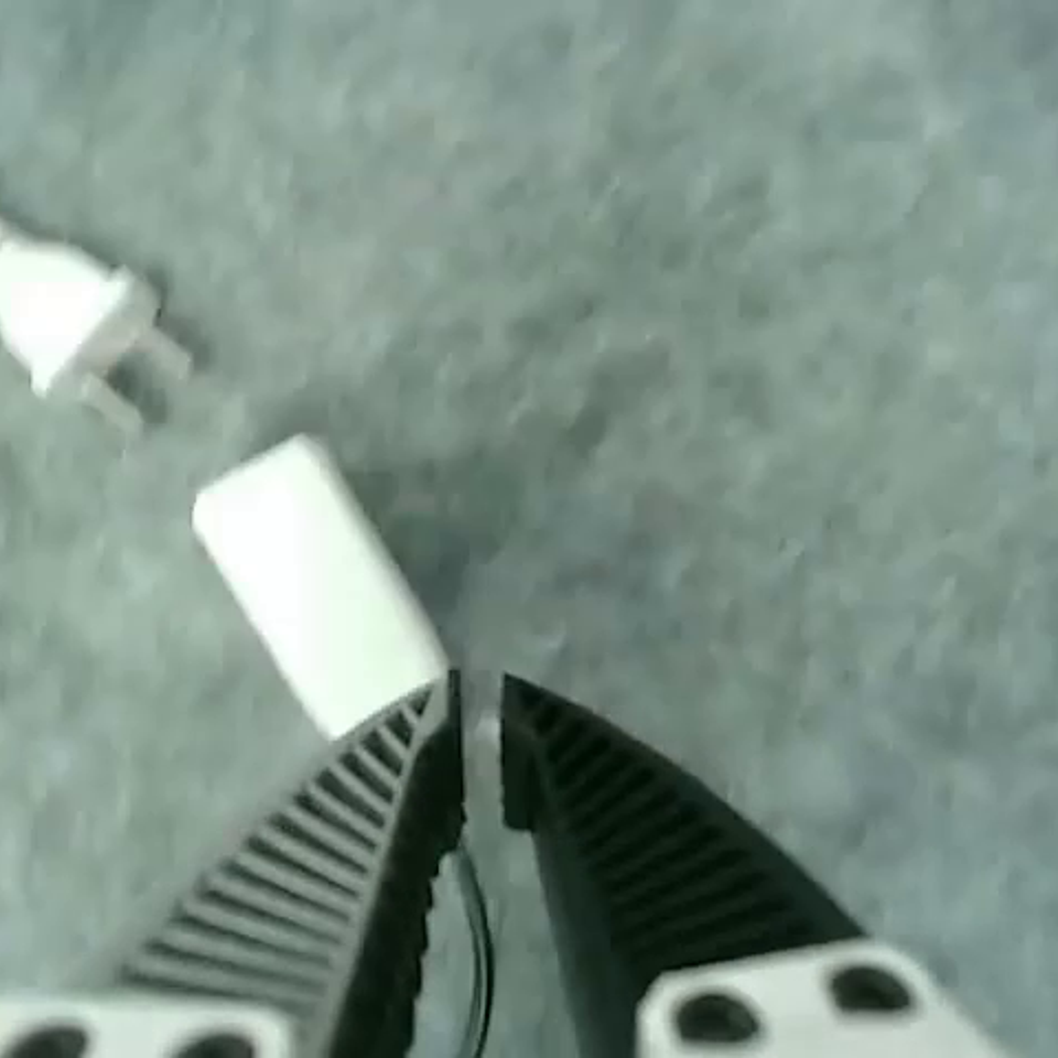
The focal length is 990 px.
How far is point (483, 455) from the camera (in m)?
0.178
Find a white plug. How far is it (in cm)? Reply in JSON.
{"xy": [73, 314], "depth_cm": 16.7}
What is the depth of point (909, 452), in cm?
17.7
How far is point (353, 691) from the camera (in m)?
0.153
